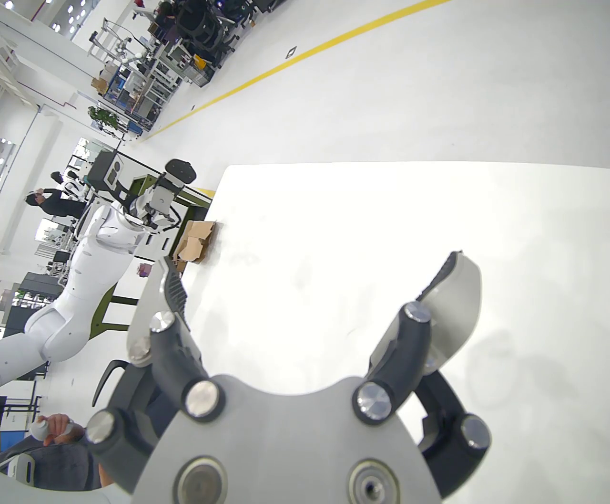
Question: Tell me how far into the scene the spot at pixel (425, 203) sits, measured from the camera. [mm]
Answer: Roughly 340 mm.

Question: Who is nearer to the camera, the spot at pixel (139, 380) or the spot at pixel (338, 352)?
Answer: The spot at pixel (139, 380).

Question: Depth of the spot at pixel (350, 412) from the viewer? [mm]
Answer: Roughly 55 mm.

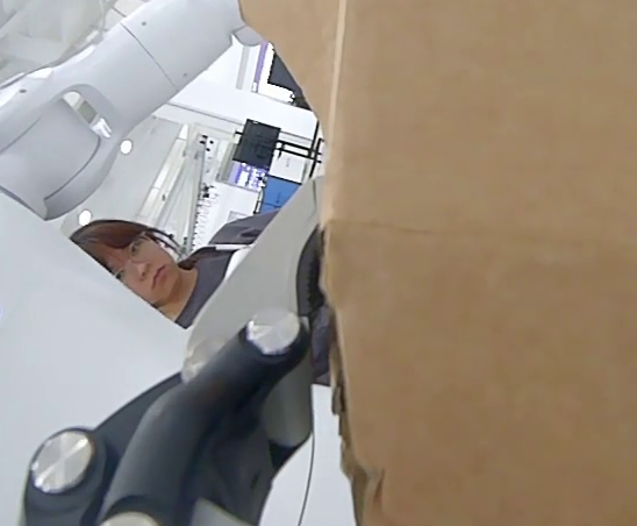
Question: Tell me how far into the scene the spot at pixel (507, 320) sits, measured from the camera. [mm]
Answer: Roughly 64 mm.

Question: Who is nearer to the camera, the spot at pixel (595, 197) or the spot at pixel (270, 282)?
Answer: The spot at pixel (595, 197).

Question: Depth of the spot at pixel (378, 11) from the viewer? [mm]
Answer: Roughly 89 mm.

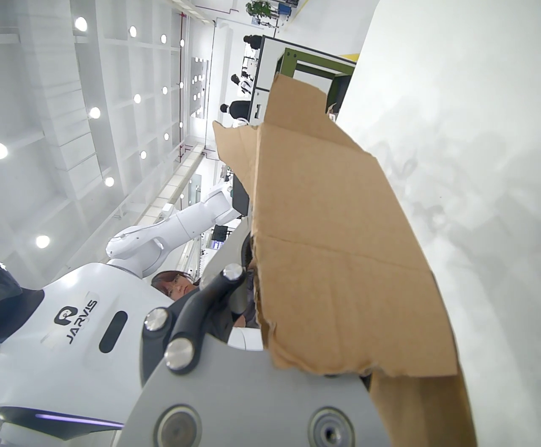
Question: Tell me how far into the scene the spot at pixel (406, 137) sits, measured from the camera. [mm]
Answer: Roughly 317 mm.

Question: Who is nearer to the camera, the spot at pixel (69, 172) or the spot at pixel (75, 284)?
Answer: The spot at pixel (75, 284).

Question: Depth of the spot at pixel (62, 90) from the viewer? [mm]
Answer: Roughly 3366 mm.

